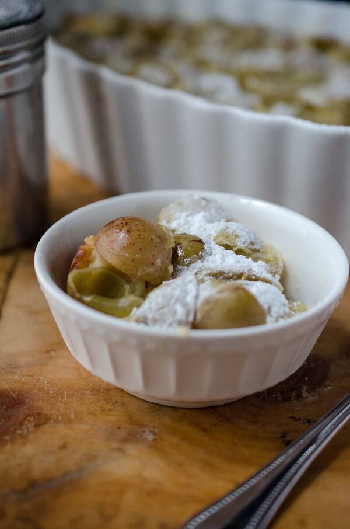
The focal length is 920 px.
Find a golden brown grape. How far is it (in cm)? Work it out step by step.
Pixel: (136, 249)
Endpoints: (101, 229), (171, 268)
Span in the image = sqrt((171 - 101)^2 + (268 - 229)^2) = 80 px
True span: about 2.6 cm
Distance from the camera = focal length * true span / span in the image = 920 * 2.6 / 80 = 29.9 cm
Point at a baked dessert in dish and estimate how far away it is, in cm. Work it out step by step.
Pixel: (182, 270)
Endpoints: (72, 261), (303, 303)
Span in the image = sqrt((303 - 72)^2 + (303 - 261)^2) = 235 px
True span: about 7.6 cm
Distance from the camera = focal length * true span / span in the image = 920 * 7.6 / 235 = 29.8 cm
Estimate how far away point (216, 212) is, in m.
0.332
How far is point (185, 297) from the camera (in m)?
0.280
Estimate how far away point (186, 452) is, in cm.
28.5
